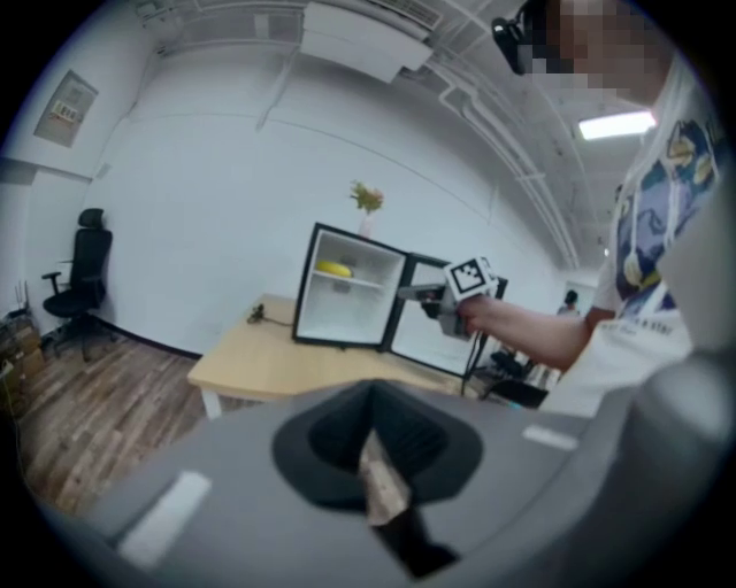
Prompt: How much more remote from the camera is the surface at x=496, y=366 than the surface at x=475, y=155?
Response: 0.61 m

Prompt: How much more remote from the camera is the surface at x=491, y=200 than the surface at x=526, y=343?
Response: 1.72 m

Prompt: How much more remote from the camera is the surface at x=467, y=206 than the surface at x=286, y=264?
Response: 0.56 m

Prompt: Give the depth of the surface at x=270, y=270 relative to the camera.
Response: 1.20 m

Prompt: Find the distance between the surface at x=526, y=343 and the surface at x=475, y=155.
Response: 2.72 m

